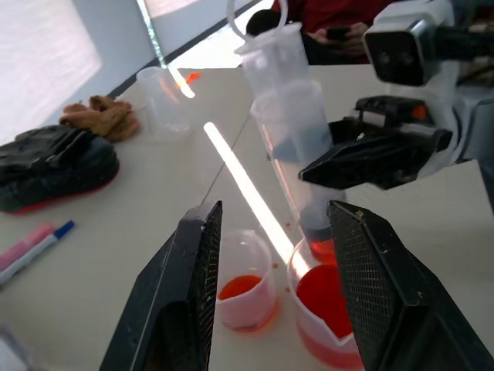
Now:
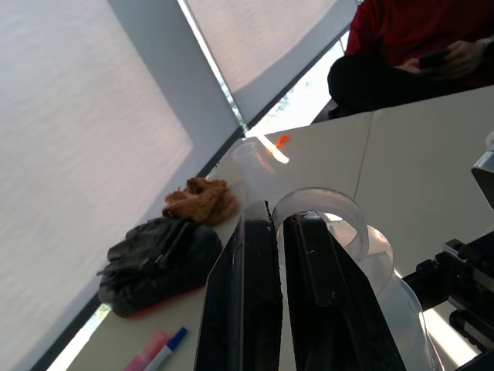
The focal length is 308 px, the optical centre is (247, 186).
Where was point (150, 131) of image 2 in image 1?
[52, 37]
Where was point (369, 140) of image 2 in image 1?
hidden
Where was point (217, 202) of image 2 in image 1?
[119, 122]
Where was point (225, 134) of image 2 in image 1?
[140, 62]
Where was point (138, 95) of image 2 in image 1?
out of view
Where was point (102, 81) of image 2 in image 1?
out of view
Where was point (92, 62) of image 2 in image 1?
out of view
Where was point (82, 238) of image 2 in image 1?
out of view
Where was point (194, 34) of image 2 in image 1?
out of view
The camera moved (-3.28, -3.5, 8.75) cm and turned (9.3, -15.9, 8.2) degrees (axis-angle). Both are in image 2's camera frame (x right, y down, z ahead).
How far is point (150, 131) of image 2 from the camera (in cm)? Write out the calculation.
Match in image 1: (52, 37)
Lens distortion: small
Corrected for the turn = (52, 37) rotated by (-9.3, 15.9, -8.2) degrees = (150, 127)
Parallax in y = 127 - 131 = -4 px, too small to triangulate
Depth ≈ 95.9 cm
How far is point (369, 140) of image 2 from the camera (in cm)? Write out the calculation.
Match in image 1: hidden, so can't triangulate
Depth ≈ 65.3 cm
